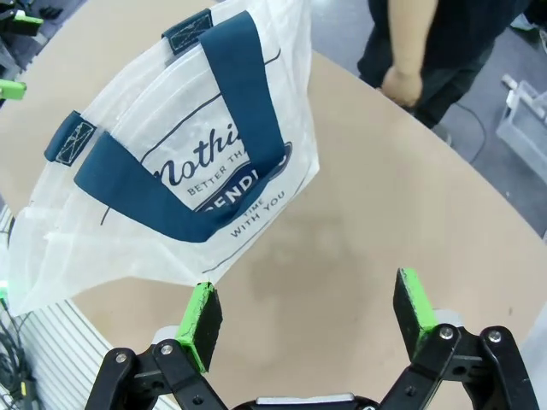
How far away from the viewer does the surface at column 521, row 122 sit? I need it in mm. 1240
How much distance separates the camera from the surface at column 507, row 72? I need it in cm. 139.1
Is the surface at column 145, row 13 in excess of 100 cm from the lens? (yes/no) no
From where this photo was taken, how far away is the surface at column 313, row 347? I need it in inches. 16.5
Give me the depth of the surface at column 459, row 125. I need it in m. 1.370
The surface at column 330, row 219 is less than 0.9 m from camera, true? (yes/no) yes
